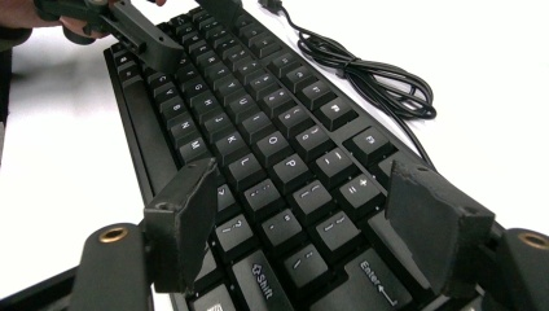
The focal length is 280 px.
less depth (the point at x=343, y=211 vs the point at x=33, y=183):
the point at x=343, y=211
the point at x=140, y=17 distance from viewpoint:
18.5 centimetres
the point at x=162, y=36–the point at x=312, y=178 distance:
13.8 centimetres
